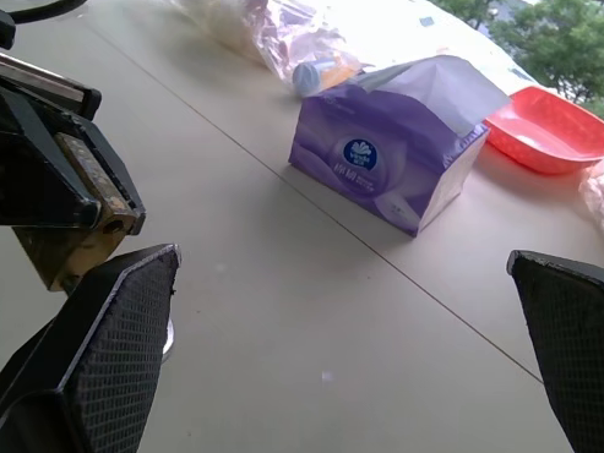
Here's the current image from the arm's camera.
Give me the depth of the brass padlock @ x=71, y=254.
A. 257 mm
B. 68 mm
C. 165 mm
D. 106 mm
D. 106 mm
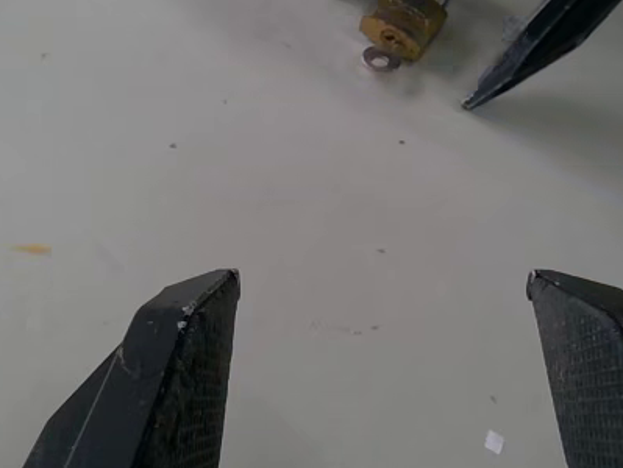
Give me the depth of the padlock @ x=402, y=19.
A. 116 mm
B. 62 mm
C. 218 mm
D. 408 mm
C. 218 mm
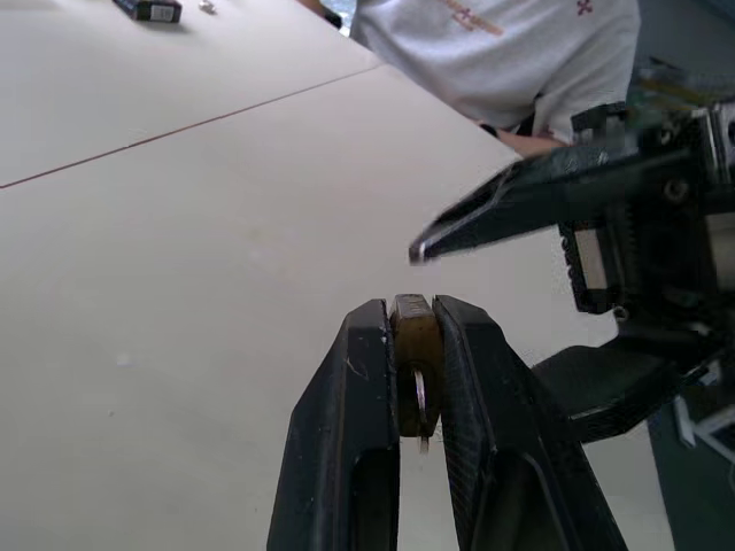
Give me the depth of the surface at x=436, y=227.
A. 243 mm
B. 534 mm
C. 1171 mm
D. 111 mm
D. 111 mm
